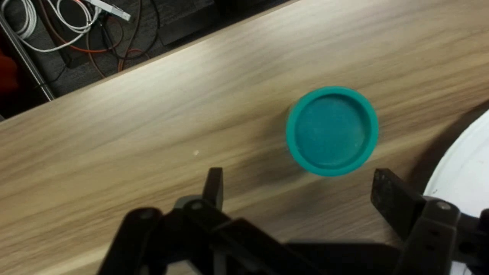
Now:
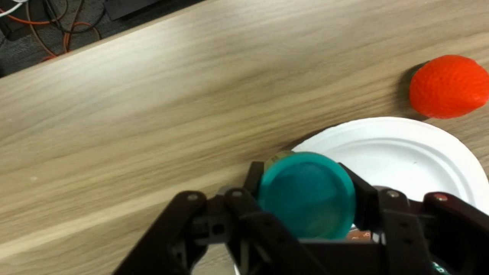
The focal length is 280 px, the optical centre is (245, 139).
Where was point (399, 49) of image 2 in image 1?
out of view
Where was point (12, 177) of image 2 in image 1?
[174, 151]
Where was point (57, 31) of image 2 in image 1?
[113, 58]
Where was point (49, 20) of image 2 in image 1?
[106, 48]
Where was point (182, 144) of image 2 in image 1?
hidden
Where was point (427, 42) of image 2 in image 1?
out of view
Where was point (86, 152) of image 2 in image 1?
[251, 124]
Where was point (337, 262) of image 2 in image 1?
on the gripper
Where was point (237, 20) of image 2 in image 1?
out of view
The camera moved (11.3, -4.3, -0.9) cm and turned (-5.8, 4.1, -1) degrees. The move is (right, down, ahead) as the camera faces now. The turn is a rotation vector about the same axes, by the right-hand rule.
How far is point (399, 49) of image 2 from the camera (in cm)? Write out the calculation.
Match in image 1: out of view, so can't triangulate
Estimated depth: about 20.7 cm
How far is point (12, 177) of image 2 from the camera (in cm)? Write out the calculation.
Match in image 1: (174, 151)
Lens distortion: small
Without the rotation = (174, 151) rotated by (5.8, -4.1, 1) degrees = (152, 121)
Parallax in x = 152 - 12 = 140 px
Pixels from centre = 152 - 245 = -93 px
Depth = (focal length * move right - pixels from centre * move ahead) / parallax = (280 * 11.3 - (-93) * (-0.9)) / 140 = (3164 - 83.7) / 140 = 3080.3 / 140 = 22.0 cm
